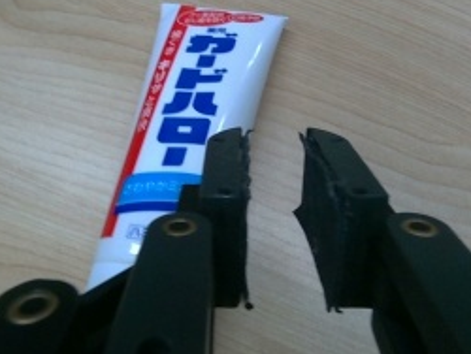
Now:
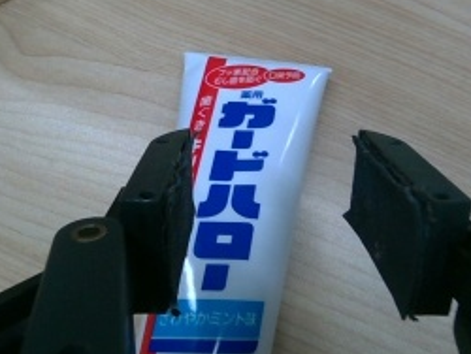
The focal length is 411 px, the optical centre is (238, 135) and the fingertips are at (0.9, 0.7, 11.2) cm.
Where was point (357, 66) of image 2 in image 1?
[311, 20]
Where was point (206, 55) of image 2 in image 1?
[179, 4]
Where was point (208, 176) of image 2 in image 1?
[174, 85]
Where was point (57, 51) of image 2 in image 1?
[50, 7]
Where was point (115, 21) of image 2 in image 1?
out of view
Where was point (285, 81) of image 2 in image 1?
[246, 22]
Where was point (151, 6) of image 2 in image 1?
out of view
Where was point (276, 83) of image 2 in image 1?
[238, 23]
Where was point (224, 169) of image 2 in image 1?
[188, 81]
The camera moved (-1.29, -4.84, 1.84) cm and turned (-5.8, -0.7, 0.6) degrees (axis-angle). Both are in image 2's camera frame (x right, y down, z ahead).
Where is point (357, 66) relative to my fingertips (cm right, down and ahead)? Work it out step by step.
Match in image 1: (311, 20)
Lens distortion: small
With the camera's turn undone = (311, 20) rotated by (5.8, 0.7, -0.6) degrees = (317, -27)
Shift in y = -27 - 66 = -93 px
Pixels from centre = -27 - 135 = -162 px
Depth = (focal length × move down - pixels from centre × move ahead) / shift = (411 × (-4.84) - (-162) × 1.84) / (-93) = (-1989.24 - (-298.08)) / (-93) = -1691.16 / (-93) = 18.2 cm
Right of the camera = (x - centre x) × depth / focal length = (357 - 238) × 18.2 / 411 = 5.3 cm
Down from the camera = (y - centre y) × depth / focal length = (66 - 135) × 18.2 / 411 = -3.1 cm
From the fingertips = (right, down, depth) - fingertips = (5.3, -3.1, 18.2) - (0.9, 0.7, 11.2) = (4.4, -3.8, 7.0) cm
Between the fingers? no
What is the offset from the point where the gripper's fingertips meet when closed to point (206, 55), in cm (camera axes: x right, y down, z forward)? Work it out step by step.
Match in image 1: (179, 4)
Lens distortion: small
With the camera's turn undone = (179, 4) rotated by (5.8, 0.7, -0.6) degrees = (180, -43)
Shift in y = -43 - 55 = -98 px
Pixels from centre = -43 - 135 = -178 px
Depth = (focal length × move down - pixels from centre × move ahead) / shift = (411 × (-4.84) - (-178) × 1.84) / (-98) = (-1989.24 - (-327.52)) / (-98) = -1661.72 / (-98) = 17.0 cm
Right of the camera = (x - centre x) × depth / focal length = (206 - 238) × 17.0 / 411 = -1.3 cm
Down from the camera = (y - centre y) × depth / focal length = (55 - 135) × 17.0 / 411 = -3.3 cm
From the fingertips = (right, down, depth) - fingertips = (-1.3, -3.3, 17.0) - (0.9, 0.7, 11.2) = (-2.2, -4.0, 5.8) cm
Between the fingers? no
